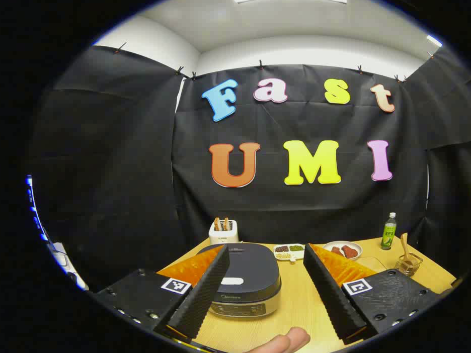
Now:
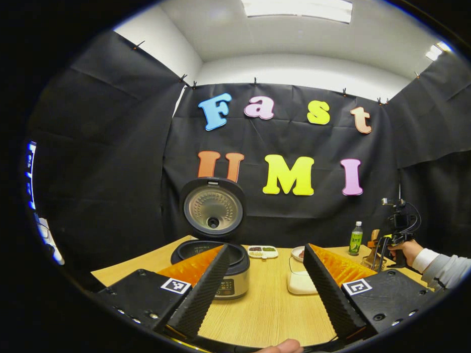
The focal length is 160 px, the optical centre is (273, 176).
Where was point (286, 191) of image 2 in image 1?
[311, 180]
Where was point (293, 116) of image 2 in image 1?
[309, 97]
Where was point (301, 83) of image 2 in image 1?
[312, 62]
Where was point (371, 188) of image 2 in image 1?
[401, 171]
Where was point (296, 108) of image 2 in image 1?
[312, 88]
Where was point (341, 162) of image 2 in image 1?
[368, 144]
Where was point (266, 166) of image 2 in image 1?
[286, 154]
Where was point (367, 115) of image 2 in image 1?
[388, 93]
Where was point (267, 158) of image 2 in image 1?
[286, 145]
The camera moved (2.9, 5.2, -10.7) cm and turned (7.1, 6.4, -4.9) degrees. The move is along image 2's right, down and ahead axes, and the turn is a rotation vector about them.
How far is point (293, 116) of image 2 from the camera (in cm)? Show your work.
Same point in image 1: (309, 97)
Lens distortion: too large to triangulate
Estimated depth ≈ 115.7 cm
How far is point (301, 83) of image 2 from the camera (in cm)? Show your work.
Same point in image 1: (312, 62)
Lens distortion: too large to triangulate
Estimated depth ≈ 125.0 cm
